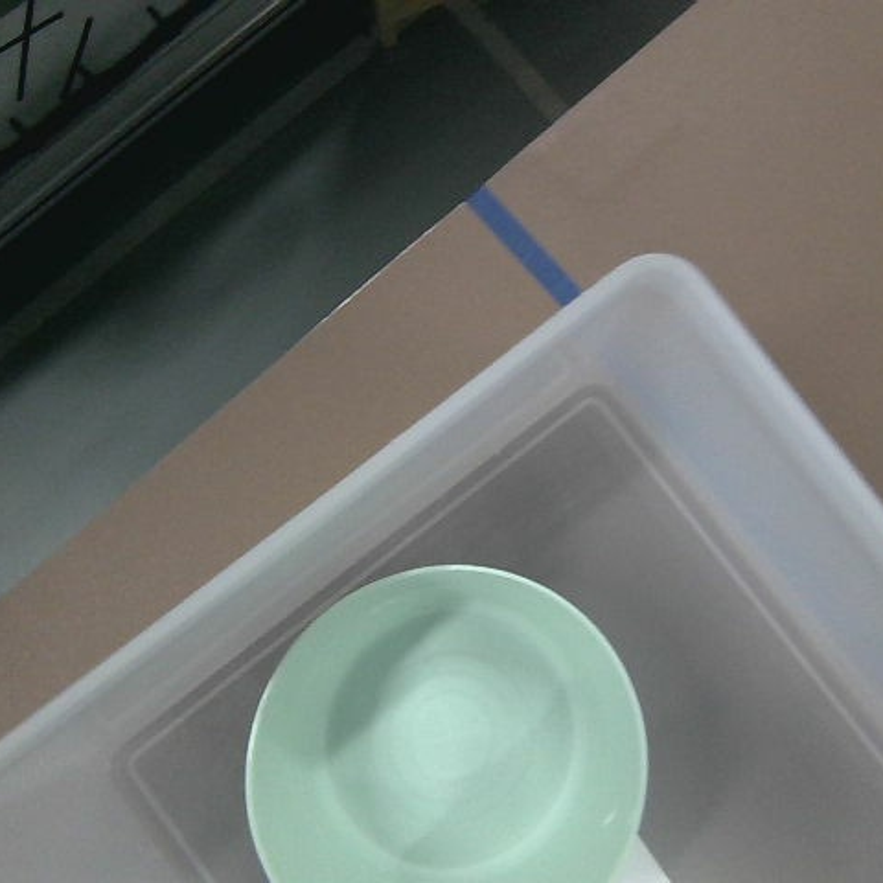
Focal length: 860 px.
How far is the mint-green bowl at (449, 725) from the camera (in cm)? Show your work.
Physical size ≈ 12.4 cm
Edge pixels: (254, 724), (642, 724)
Size in the image = 642 − 254 = 388 px
Distance from the camera = focal length × physical size ÷ size in the image = 860 × 12.4 ÷ 388 = 27.5 cm
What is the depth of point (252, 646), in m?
0.30
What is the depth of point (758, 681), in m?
0.31
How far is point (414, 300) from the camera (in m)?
0.32
